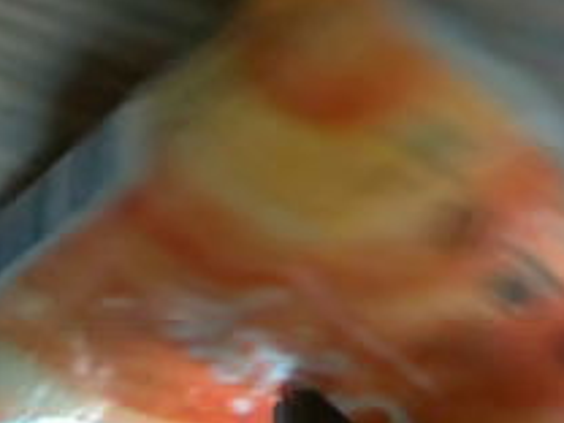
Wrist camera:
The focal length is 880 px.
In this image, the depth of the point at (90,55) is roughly 10.9 centimetres.
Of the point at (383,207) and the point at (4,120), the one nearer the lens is the point at (383,207).
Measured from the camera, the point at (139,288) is 9.1 centimetres away.
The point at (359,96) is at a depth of 9.0 centimetres.
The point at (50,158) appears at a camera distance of 11.6 centimetres.
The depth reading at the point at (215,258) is 9.1 centimetres.
